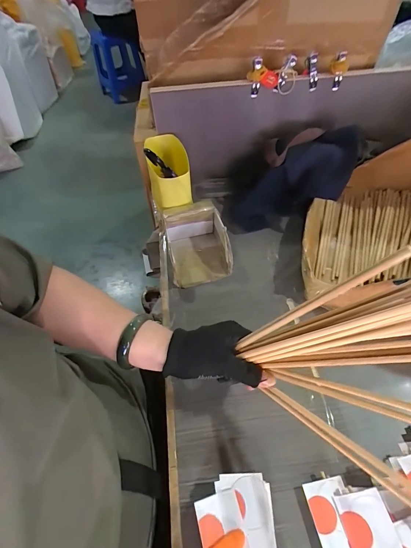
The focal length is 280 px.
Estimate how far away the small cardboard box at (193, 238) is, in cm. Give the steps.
Opposite edges: (190, 204), (206, 283)
True size ≈ 14.5 cm
Apparent size = √((206 - 190)² + (283 - 204)²) = 81 px
Depth = focal length × true size / apparent size = 280 × 14.5 / 81 = 50.1 cm
